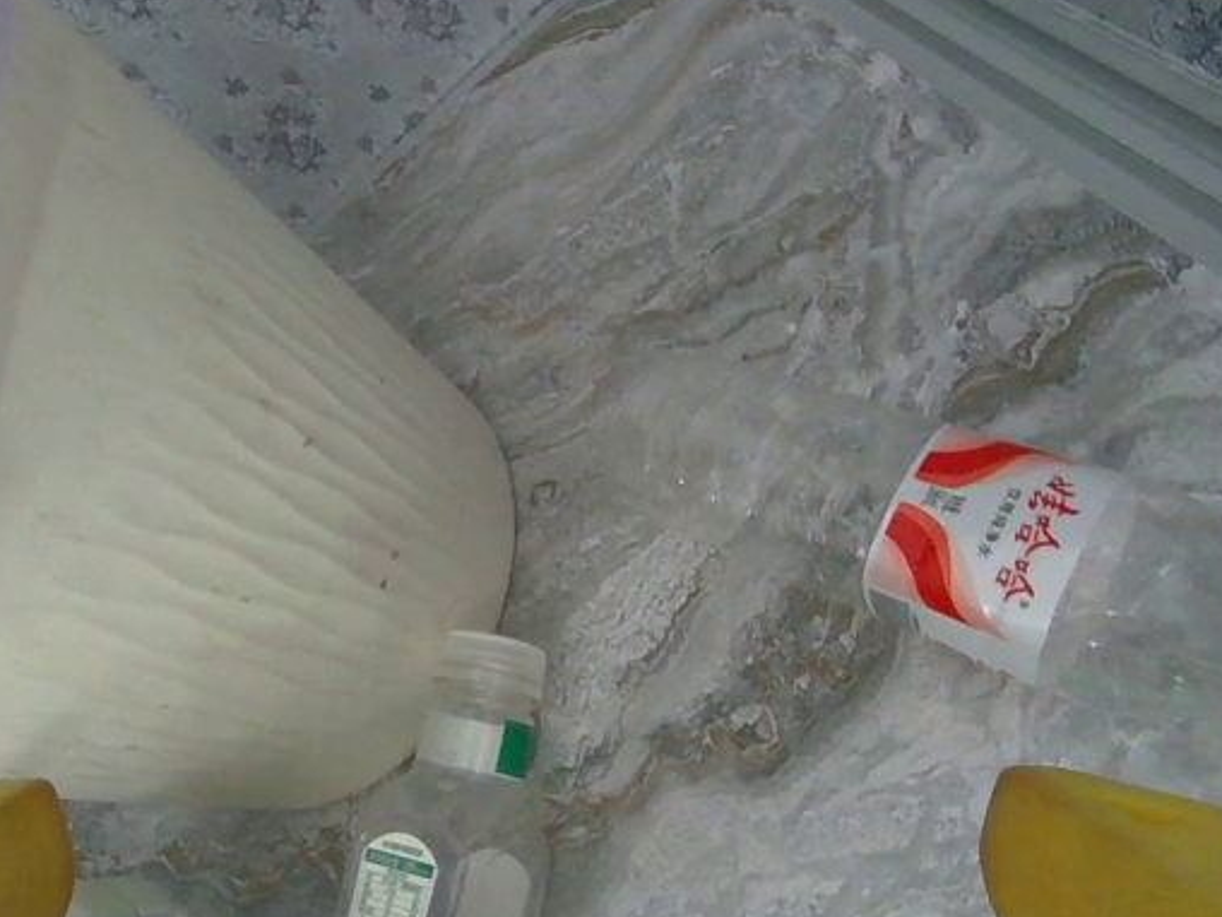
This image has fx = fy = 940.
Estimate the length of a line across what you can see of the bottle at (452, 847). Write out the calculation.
Real span ≈ 6.9 cm
Endpoints: (357, 828), (546, 866)
Apparent span = sqrt((546 - 357)^2 + (866 - 828)^2) = 193 px
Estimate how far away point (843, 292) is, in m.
0.371
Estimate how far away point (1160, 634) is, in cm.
27.1
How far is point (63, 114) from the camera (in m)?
0.224
